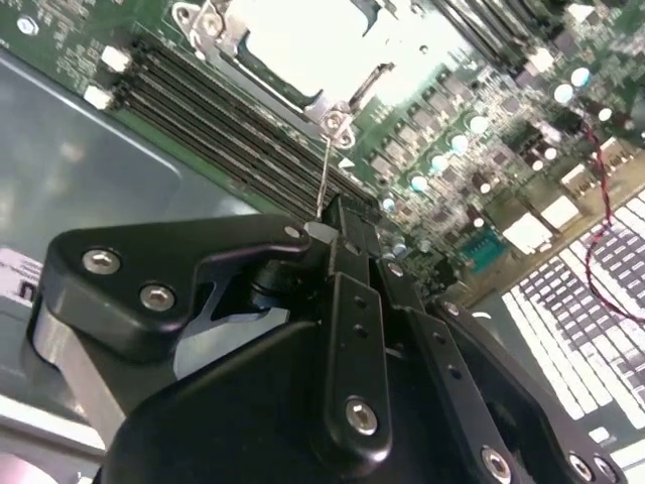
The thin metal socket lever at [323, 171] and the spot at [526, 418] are 158 mm apart.
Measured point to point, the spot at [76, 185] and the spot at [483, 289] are 236 mm apart.
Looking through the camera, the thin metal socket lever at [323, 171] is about 220 mm away.
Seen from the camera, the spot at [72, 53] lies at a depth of 187 mm.
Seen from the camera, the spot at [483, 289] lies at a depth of 238 mm.
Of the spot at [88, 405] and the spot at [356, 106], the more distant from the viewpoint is the spot at [356, 106].
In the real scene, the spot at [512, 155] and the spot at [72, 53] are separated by 230 mm, point to point.
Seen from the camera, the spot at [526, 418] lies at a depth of 92 mm.
